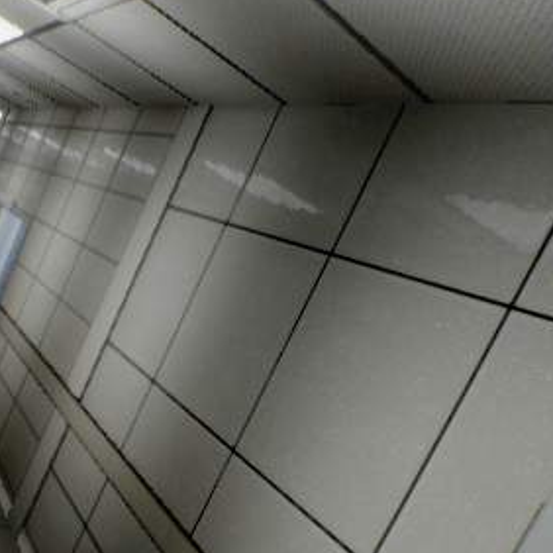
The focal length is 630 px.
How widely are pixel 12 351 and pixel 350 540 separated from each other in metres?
4.28

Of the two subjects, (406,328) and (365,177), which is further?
(365,177)

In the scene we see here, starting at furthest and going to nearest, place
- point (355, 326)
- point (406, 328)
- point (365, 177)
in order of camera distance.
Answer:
1. point (365, 177)
2. point (355, 326)
3. point (406, 328)

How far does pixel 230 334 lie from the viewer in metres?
3.23

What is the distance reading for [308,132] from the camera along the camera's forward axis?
3418 millimetres

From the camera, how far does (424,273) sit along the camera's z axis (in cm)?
251

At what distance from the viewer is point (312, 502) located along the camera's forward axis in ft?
7.93

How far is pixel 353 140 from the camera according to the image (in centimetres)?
313

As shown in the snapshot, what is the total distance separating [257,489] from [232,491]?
0.17m

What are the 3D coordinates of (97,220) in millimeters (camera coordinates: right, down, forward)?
(-1483, -434, 5101)

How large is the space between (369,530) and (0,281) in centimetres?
483

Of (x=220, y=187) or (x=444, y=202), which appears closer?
(x=444, y=202)

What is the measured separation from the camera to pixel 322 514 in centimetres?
236

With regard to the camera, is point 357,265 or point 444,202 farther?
point 357,265

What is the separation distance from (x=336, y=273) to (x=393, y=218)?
12.7 inches

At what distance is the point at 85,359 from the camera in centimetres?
429

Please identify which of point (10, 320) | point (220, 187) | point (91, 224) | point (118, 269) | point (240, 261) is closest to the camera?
point (240, 261)

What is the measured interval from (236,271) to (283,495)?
1.30m

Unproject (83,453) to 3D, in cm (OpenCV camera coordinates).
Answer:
(-128, 117, 387)

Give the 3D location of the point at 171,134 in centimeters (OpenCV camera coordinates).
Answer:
(-78, -97, 462)

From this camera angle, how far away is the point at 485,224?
2416 mm

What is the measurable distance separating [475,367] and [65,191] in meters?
4.73

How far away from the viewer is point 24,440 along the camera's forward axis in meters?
4.63
